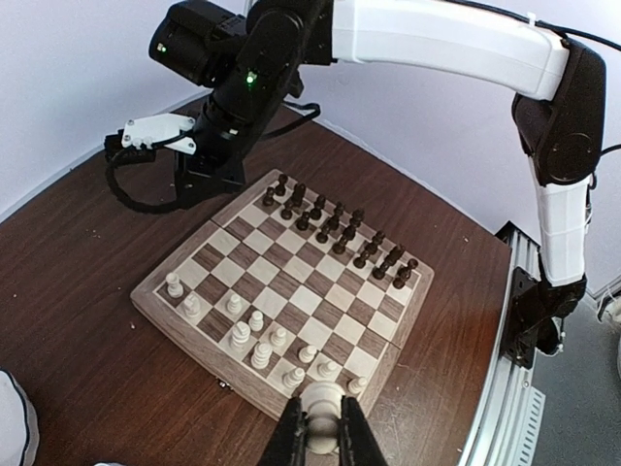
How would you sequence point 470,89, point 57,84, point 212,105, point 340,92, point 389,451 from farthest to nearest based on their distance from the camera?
point 340,92 → point 470,89 → point 57,84 → point 389,451 → point 212,105

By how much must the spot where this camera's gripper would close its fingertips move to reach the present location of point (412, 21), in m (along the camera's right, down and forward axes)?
(0.065, -0.207, 0.094)

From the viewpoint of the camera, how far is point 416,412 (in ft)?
1.140

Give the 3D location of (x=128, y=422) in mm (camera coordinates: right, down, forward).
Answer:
(-194, 184, 260)

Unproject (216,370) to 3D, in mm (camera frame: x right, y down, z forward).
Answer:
(-103, 129, 301)

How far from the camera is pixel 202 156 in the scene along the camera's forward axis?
0.300m

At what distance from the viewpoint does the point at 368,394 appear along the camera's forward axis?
0.324 metres

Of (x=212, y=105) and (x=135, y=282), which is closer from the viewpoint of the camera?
(x=212, y=105)

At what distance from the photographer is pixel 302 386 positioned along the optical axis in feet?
1.030

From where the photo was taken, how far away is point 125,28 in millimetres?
384

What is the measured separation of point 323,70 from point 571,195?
545 mm

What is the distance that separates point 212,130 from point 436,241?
400 millimetres

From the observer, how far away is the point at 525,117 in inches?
9.81

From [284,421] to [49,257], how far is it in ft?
1.410

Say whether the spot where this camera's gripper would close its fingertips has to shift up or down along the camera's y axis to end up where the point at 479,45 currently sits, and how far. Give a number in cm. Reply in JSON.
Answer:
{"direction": "up", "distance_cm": 19.5}

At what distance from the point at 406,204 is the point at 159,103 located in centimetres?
51.3

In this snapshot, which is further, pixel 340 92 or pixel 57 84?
pixel 340 92

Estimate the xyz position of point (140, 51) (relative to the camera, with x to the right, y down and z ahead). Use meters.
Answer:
(-0.308, -0.327, 0.439)

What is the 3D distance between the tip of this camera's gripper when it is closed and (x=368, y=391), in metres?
0.262

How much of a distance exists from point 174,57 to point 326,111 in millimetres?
497

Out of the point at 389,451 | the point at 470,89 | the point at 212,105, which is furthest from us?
the point at 470,89

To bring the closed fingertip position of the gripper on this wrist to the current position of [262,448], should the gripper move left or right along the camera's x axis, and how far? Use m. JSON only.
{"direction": "left", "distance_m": 0.059}

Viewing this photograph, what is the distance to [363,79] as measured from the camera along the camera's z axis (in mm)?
600

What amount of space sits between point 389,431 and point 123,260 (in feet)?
1.256

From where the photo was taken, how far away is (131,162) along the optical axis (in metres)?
0.279

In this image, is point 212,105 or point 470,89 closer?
point 212,105

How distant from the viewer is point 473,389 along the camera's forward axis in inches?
14.98
